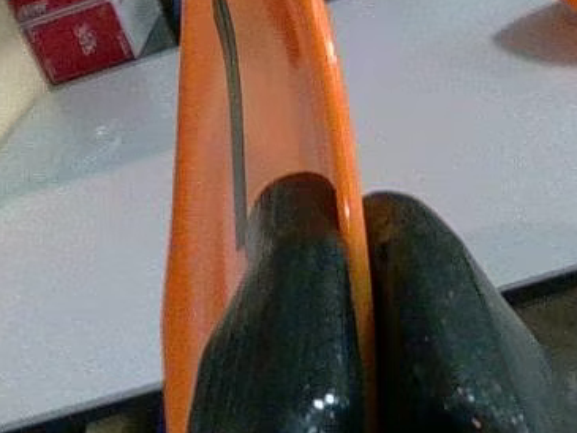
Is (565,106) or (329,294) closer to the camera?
(329,294)

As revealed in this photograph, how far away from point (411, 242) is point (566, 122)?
397mm

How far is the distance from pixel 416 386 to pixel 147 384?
29.8cm

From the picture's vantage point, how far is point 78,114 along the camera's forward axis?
2.608 feet

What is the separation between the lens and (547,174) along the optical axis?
1.251 ft

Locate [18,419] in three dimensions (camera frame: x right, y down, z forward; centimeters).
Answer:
(-14.3, 10.7, 34.8)

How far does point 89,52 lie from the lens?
0.940 m

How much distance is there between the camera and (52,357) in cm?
38.2

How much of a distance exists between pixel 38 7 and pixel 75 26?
0.184ft

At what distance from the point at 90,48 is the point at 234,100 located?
33.15 inches

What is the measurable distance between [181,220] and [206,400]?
189 millimetres

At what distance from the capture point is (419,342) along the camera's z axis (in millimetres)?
63

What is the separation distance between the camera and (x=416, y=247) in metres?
0.072

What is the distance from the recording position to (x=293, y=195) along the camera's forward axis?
82 millimetres

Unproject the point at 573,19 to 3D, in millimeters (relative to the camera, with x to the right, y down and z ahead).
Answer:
(261, -181, 566)

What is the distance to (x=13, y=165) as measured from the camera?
2.318 feet

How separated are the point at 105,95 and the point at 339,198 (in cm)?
80.5

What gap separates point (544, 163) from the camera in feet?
1.285

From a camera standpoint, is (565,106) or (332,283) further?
(565,106)

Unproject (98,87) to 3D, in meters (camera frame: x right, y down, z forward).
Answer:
(-0.260, -0.177, 0.863)
